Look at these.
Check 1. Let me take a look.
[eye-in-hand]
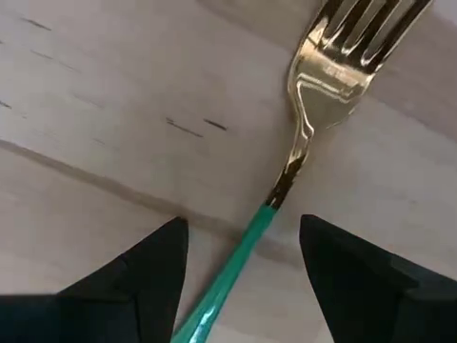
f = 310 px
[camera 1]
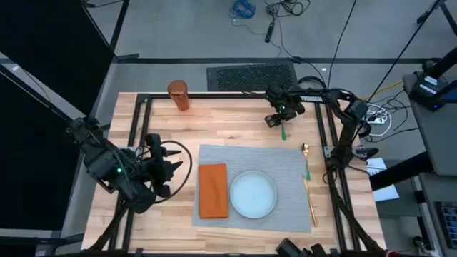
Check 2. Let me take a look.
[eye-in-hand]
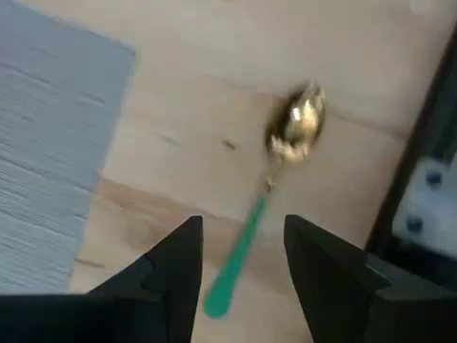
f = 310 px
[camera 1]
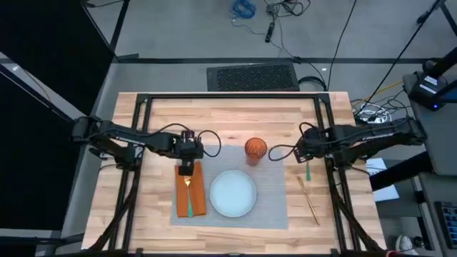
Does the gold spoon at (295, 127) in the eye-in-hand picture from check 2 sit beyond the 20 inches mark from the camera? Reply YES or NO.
NO
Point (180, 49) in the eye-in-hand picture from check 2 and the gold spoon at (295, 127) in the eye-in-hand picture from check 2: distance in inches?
Straight line: 3.6 inches.
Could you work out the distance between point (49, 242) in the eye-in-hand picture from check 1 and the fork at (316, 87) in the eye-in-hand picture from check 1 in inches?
Close to 3.9 inches.
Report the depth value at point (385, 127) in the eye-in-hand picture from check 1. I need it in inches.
Roughly 4.0 inches.
